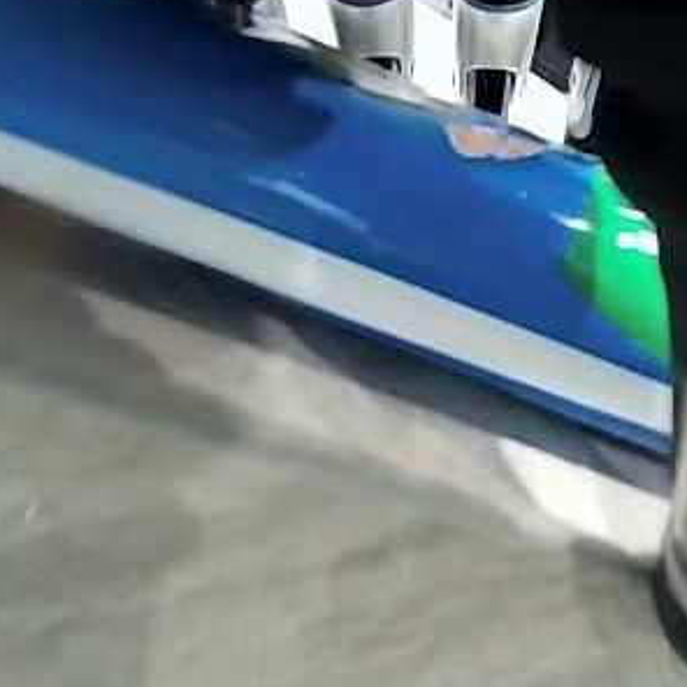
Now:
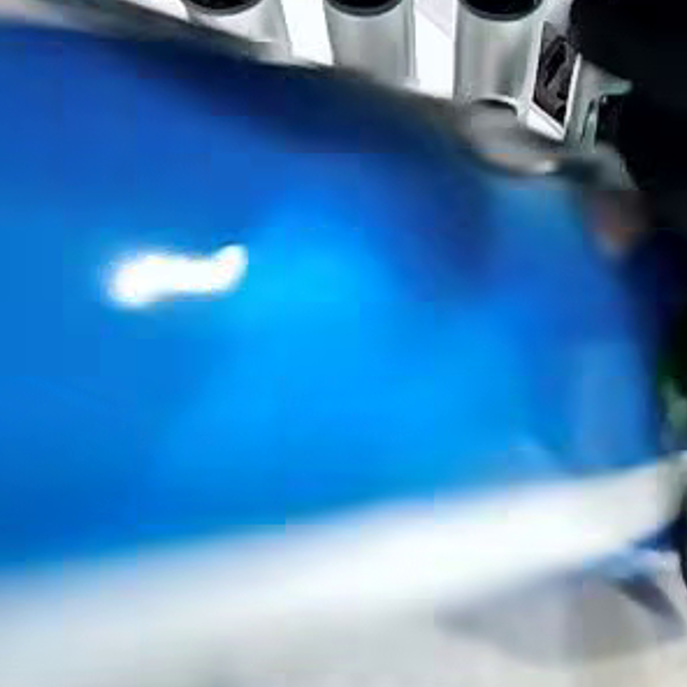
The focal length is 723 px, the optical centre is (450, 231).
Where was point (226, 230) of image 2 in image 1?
moved
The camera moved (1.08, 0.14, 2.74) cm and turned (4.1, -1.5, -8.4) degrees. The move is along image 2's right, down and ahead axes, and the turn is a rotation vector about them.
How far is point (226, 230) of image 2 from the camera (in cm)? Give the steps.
Same point in image 1: it moved, so can't triangulate
Estimated depth ≈ 7.5 cm
